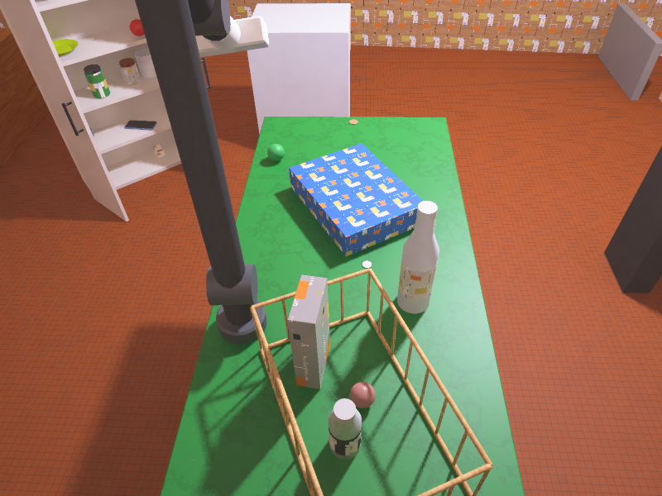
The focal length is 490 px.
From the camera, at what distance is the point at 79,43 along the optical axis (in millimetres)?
2091

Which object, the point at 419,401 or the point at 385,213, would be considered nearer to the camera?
the point at 419,401

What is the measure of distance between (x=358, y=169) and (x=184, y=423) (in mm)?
642

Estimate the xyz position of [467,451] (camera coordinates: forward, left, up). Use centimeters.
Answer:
(72.2, -20.0, -29.9)

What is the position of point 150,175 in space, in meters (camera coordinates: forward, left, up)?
(2.501, 0.919, 0.368)

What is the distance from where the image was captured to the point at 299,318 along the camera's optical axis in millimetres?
676

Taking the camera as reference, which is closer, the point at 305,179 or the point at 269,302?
the point at 269,302

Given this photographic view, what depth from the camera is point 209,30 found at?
2.301 ft

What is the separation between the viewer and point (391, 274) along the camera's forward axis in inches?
38.09

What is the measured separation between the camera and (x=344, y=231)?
0.975 metres

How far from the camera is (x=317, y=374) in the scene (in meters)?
0.766

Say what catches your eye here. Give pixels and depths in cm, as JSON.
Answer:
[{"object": "bottle", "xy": [419, 261], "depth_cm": 80.1}, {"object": "ball", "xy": [362, 394], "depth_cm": 74.9}, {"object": "box", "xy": [309, 331], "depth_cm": 68.3}]

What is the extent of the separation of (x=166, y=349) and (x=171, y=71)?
1.431m

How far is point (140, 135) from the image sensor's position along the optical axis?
235.4 centimetres

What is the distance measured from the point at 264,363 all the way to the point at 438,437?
30.1 cm

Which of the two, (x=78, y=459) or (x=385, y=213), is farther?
(x=78, y=459)

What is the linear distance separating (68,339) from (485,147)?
7.020 feet

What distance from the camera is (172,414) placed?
1.601 metres
